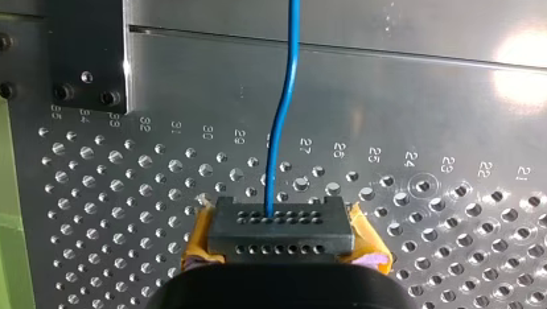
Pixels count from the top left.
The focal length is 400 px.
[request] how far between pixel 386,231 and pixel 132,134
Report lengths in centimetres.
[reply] Approx. 16.8 centimetres.
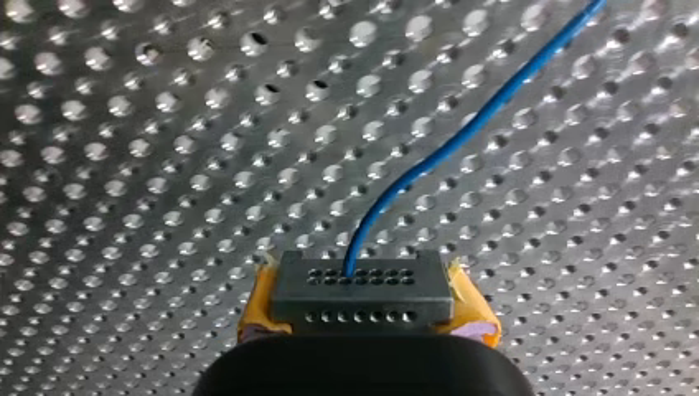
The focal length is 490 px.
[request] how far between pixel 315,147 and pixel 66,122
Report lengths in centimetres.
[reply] Approx. 10.3 centimetres.
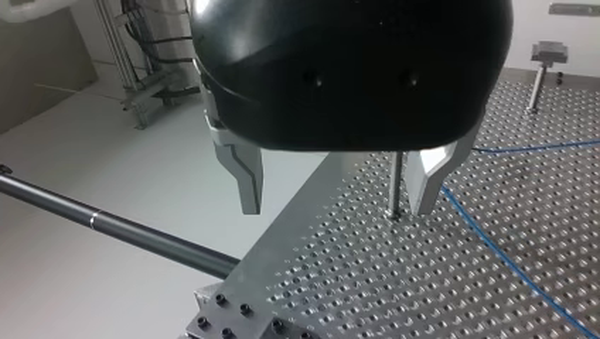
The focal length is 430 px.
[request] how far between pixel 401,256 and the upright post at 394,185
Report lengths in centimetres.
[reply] Approx. 8.1 centimetres.
